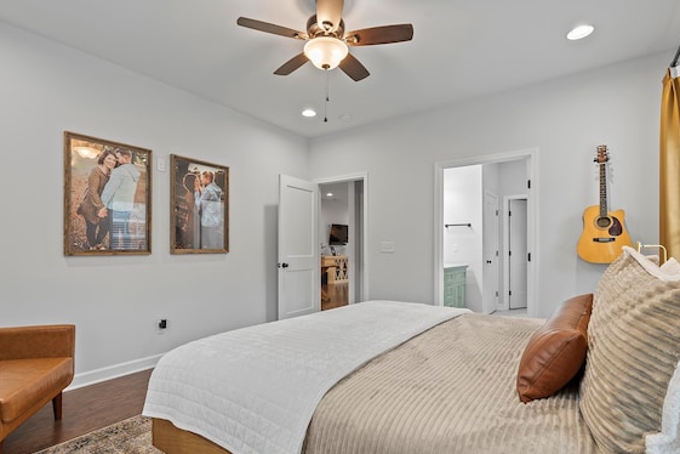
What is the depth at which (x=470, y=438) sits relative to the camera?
0.87 metres

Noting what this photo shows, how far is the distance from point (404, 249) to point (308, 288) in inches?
55.8

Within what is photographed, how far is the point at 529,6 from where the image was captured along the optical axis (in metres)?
2.45

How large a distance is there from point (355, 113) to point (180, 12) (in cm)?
222

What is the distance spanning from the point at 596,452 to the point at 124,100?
3.87 m

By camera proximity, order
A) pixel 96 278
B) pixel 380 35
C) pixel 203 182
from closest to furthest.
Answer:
pixel 380 35
pixel 96 278
pixel 203 182

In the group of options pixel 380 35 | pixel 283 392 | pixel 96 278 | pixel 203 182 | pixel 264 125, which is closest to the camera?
pixel 283 392

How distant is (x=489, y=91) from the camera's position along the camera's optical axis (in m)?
3.76

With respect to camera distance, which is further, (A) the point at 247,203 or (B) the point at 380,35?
(A) the point at 247,203

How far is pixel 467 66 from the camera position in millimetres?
3241

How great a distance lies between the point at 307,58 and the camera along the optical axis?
8.63 feet

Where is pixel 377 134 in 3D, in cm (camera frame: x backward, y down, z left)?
(-461, -115, -47)

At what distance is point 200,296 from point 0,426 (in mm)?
2135

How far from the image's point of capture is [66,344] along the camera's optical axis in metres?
2.32

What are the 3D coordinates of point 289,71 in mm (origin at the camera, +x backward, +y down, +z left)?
(-2754, -1146, 377)

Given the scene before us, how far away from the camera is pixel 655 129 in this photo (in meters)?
3.07

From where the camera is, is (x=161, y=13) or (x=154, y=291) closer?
(x=161, y=13)

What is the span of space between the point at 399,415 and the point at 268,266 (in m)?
3.73

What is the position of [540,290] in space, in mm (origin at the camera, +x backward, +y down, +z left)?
(-3471, 605, -1889)

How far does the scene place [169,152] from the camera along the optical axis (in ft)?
11.9

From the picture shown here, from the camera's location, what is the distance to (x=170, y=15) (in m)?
2.54

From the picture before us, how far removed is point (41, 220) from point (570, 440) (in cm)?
343

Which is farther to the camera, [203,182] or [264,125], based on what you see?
[264,125]
